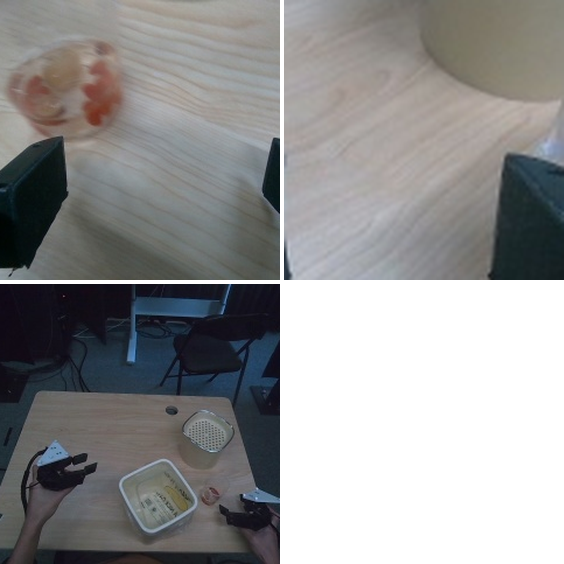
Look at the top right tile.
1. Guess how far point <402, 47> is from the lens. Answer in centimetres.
Approx. 45.6 cm
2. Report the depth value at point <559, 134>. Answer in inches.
Approx. 9.3 in
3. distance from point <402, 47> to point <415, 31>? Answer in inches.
Approx. 1.1 in
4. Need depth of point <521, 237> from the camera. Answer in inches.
Approx. 3.9 in
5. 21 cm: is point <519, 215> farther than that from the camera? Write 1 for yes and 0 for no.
0
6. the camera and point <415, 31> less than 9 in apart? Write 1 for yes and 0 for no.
0
